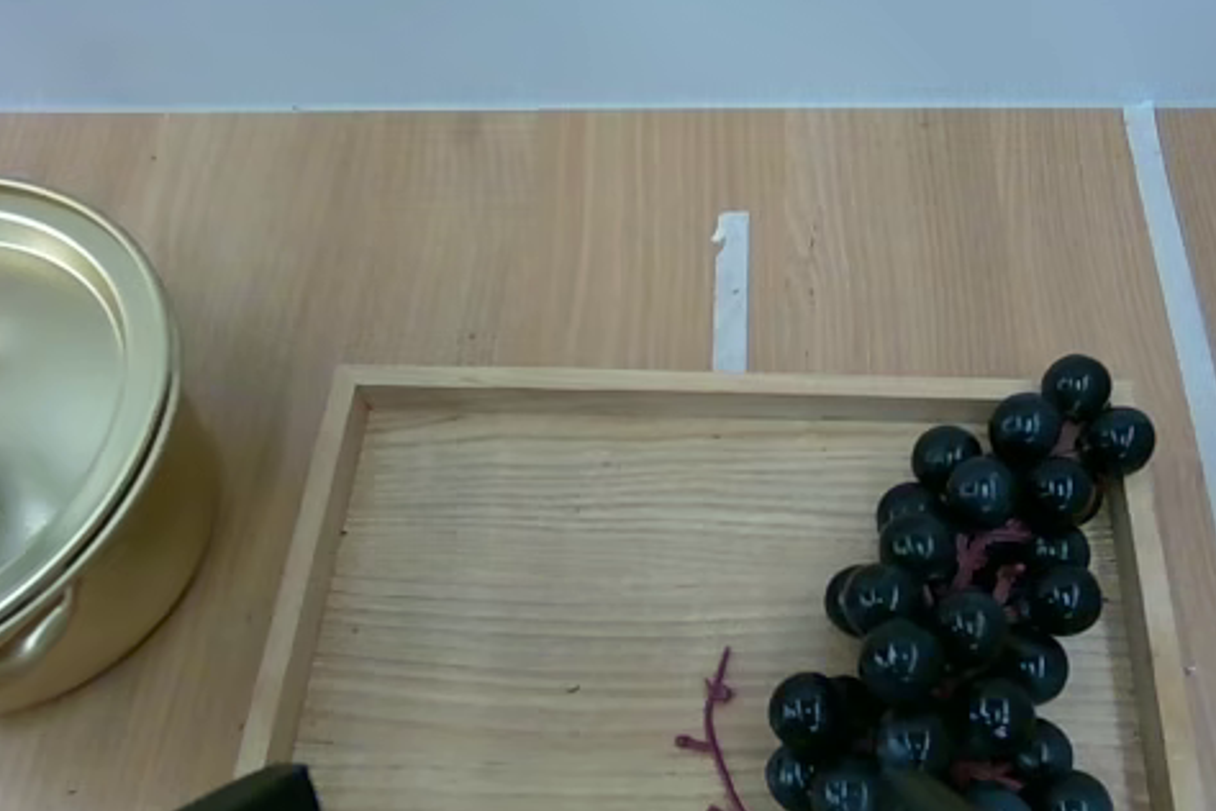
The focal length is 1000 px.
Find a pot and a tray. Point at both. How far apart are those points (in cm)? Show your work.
Pot: pixel (11, 483), depth: about 25.7 cm
Tray: pixel (524, 624), depth: about 30.3 cm
Offset across the image: about 13.2 cm
Depth offset = 30.3 - 25.7 = 4.6 cm
Total distance = sqrt(offset across the image^2 + depth offset^2) = sqrt(13.2^2 + 4.6^2) = 14.0 cm
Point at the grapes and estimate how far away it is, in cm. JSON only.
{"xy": [973, 612], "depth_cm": 24.8}
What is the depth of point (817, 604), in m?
0.303
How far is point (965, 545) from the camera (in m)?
0.282
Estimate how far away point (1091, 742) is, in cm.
28.2
